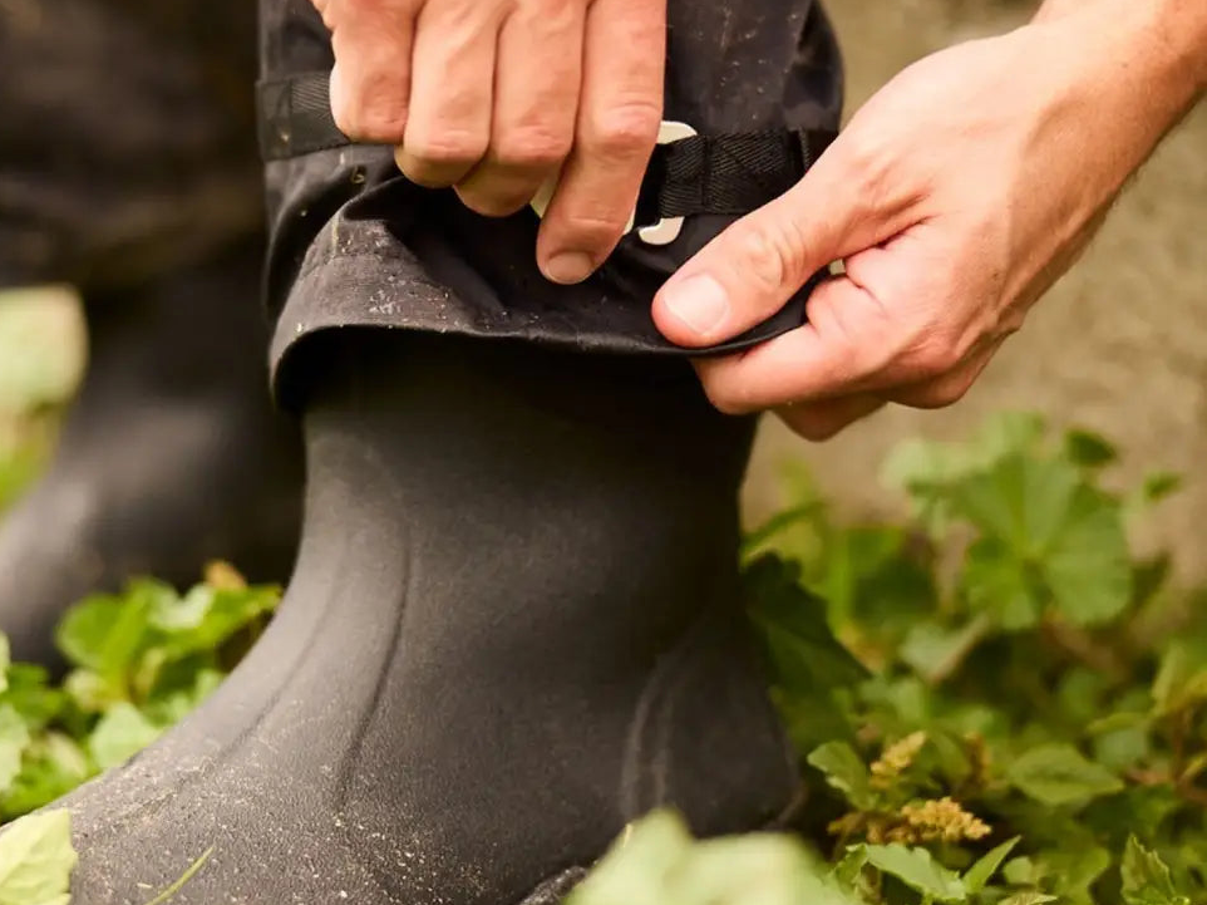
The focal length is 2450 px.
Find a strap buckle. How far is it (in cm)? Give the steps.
Position in the image: (651, 230)
Opposite edges: (541, 217), (698, 134)
Apparent size = sqrt((698 - 541)**2 + (217 - 134)**2) = 178 px
True size ~ 4.5 cm
Distance from the camera = focal length * true size / apparent size = 2450 * 4.5 / 178 = 61.9 cm
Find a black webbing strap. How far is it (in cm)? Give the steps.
Position in the image: (664, 182)
Opposite edges: (257, 117), (802, 175)
Apparent size = sqrt((802 - 257)**2 + (175 - 117)**2) = 548 px
True size ~ 14.2 cm
Distance from the camera = focal length * true size / apparent size = 2450 * 14.2 / 548 = 63.5 cm
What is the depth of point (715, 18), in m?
0.631
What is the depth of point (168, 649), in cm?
76.5
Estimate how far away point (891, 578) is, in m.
0.830
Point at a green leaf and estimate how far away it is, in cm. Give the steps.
Position in the image: (798, 631)
Opposite edges: (757, 559), (831, 688)
Apparent size = sqrt((831 - 757)**2 + (688 - 559)**2) = 149 px
True size ~ 4.5 cm
Distance from the camera = focal length * true size / apparent size = 2450 * 4.5 / 149 = 74.0 cm
